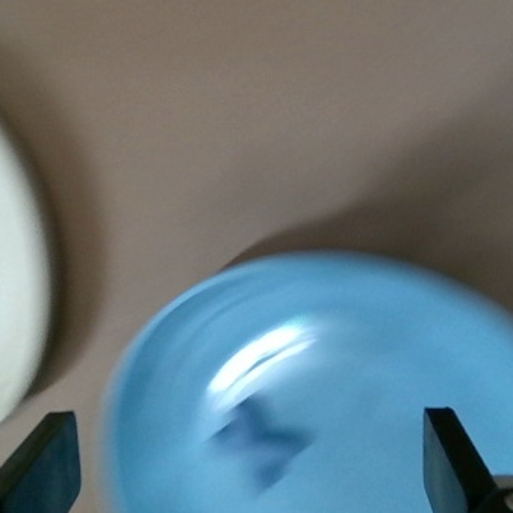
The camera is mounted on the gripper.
[request] What is the separation between the fingertips and the blue plate seen at [264, 441]? No need to be exact. Spell it out.
[reply] Four inches
